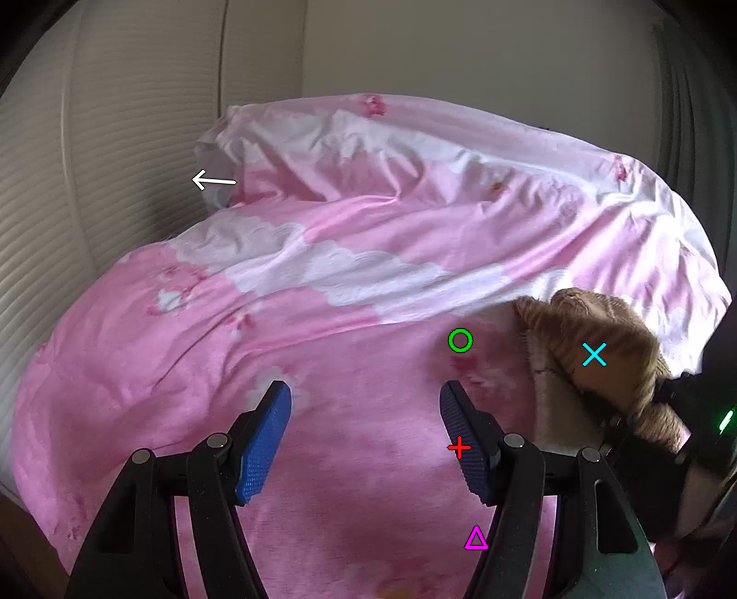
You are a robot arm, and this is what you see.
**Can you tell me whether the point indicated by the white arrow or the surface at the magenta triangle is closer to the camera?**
surface at the magenta triangle

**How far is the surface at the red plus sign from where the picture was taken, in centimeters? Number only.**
8.8

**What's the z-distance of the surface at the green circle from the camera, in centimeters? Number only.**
26.6

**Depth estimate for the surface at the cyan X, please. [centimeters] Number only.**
16.1

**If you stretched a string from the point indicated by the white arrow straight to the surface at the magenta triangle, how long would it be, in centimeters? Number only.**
156.2

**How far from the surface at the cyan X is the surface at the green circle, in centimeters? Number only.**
13.3

